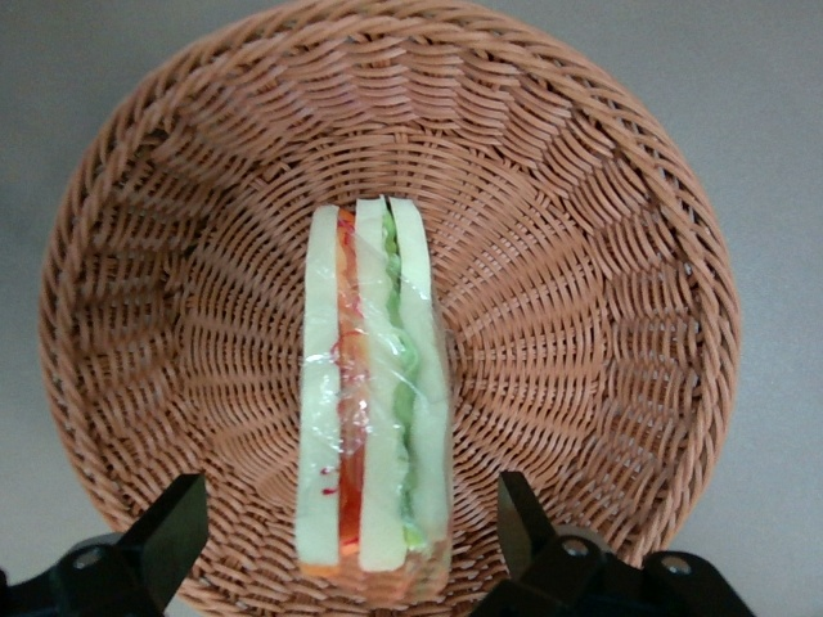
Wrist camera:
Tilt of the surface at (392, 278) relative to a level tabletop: 52°
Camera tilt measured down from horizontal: 77°
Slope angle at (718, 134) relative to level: 0°
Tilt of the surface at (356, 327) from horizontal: 44°
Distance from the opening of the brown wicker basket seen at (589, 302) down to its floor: 0.044 metres
